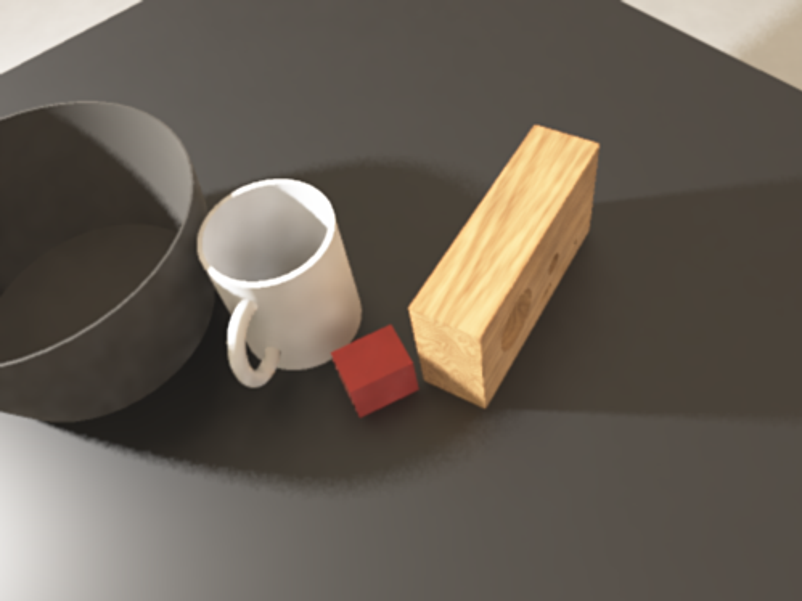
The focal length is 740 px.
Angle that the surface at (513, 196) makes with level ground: 0 deg
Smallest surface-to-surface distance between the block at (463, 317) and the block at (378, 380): 0.6 cm
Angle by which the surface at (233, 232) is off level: 90 deg
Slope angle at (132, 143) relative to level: 82 deg
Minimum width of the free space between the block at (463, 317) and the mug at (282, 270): 6.0 cm
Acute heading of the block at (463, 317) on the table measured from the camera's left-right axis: 59 deg
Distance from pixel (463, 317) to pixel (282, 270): 18.2 cm
